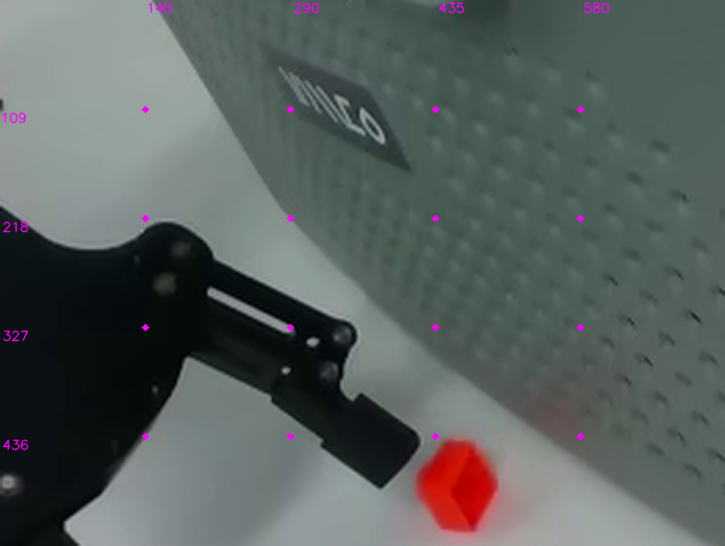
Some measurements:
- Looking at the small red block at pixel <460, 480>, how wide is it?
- 19 millimeters
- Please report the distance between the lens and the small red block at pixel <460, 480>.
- 386 millimeters
